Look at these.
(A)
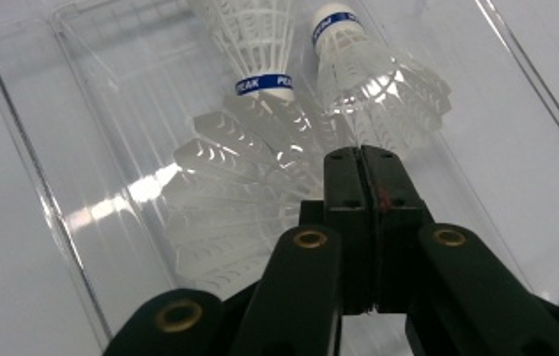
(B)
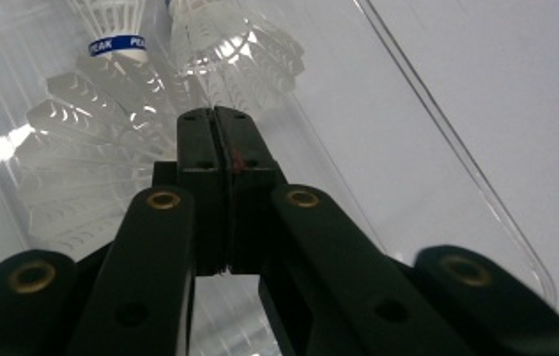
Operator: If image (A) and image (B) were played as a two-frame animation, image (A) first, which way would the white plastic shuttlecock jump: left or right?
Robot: left
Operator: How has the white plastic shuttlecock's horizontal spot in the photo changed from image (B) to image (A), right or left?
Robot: right
